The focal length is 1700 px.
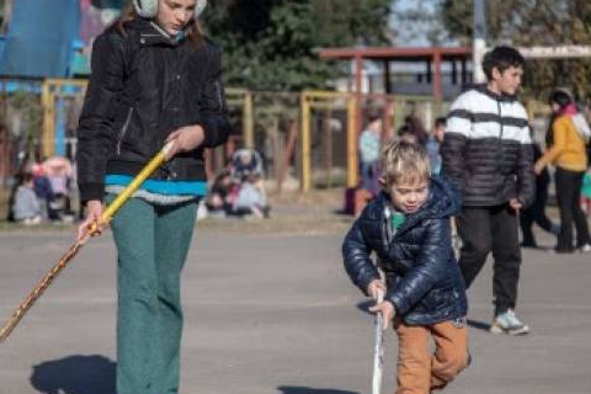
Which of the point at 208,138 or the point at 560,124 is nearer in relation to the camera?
the point at 208,138

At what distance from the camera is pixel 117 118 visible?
6.90 meters

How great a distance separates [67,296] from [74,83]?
14447 mm

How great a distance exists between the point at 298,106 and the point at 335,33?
1083 inches

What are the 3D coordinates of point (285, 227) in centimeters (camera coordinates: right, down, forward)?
(-14, 41, 2317)

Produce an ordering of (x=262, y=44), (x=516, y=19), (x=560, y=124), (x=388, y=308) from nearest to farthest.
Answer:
(x=388, y=308)
(x=560, y=124)
(x=516, y=19)
(x=262, y=44)

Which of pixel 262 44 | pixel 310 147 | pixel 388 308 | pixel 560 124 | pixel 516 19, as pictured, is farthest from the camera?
pixel 262 44

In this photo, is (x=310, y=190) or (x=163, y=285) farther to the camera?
(x=310, y=190)

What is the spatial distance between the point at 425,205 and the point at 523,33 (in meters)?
23.7

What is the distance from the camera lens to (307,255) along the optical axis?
18061 millimetres

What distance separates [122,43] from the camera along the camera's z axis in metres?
6.84

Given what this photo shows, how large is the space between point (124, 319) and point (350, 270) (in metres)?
0.93

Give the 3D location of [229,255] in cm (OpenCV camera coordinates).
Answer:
(-70, 62, 1806)

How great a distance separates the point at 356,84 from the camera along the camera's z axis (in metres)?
40.6

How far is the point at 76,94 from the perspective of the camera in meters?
27.8

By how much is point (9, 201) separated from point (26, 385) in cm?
1648

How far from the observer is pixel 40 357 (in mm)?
9540

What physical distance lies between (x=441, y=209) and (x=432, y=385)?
773 mm

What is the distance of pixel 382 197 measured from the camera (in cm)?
690

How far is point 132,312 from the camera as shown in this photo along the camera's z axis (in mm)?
6804

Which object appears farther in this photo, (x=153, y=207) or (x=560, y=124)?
(x=560, y=124)

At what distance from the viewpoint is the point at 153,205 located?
22.7 ft

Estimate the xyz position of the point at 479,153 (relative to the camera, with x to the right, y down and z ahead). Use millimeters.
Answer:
(1156, -275, 10636)
